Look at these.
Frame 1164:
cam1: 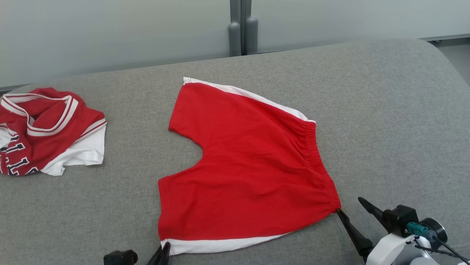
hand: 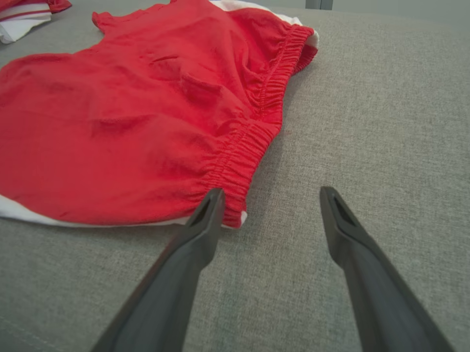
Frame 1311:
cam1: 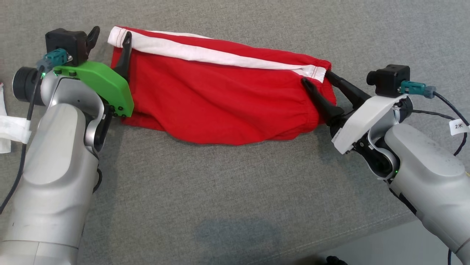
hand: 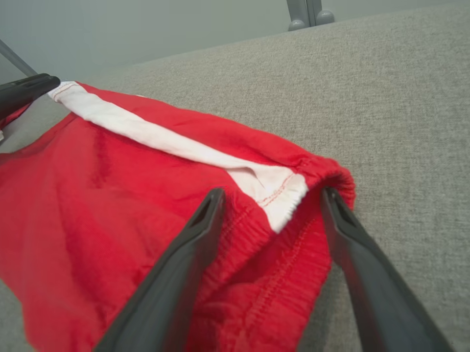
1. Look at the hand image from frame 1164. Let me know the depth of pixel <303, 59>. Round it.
Seen from the camera, pixel <303, 59> lies at a depth of 21 cm.
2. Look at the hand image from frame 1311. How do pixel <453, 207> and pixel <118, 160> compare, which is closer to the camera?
In the comparison between pixel <453, 207> and pixel <118, 160>, the closer to the camera is pixel <453, 207>.
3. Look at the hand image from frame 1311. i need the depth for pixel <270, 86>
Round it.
Pixel <270, 86> sits 20 cm from the camera.
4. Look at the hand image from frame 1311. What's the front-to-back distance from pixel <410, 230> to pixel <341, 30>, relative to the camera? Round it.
How much farther pixel <341, 30> is than pixel <410, 230> from the camera: 11 cm.
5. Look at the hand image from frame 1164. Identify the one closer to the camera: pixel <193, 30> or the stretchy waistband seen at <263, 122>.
Between pixel <193, 30> and the stretchy waistband seen at <263, 122>, the one more in the foreground is the stretchy waistband seen at <263, 122>.
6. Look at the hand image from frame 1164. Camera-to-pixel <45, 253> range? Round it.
From the lens, pixel <45, 253> is about 16 cm away.
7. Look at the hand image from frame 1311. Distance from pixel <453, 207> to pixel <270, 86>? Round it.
The distance from pixel <270, 86> to pixel <453, 207> is 15 cm.
